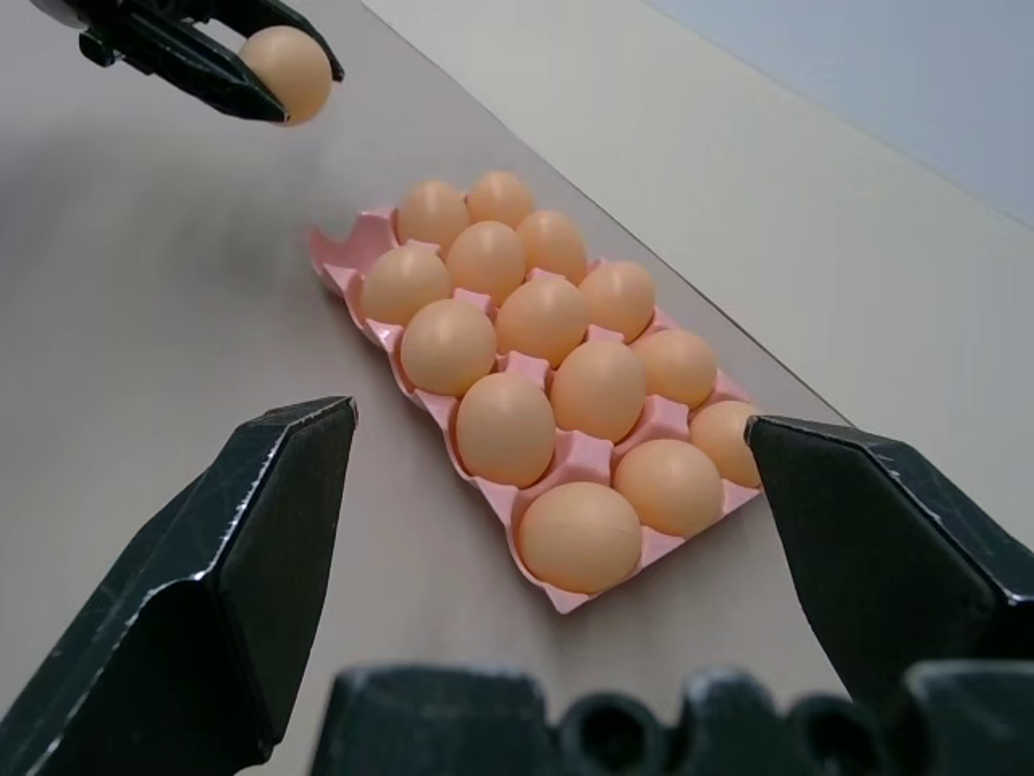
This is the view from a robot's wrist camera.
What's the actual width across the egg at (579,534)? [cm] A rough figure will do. Edge to edge, the egg at (579,534) spans 4 cm.
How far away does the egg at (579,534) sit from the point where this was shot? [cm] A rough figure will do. In this image, the depth of the egg at (579,534) is roughly 22 cm.
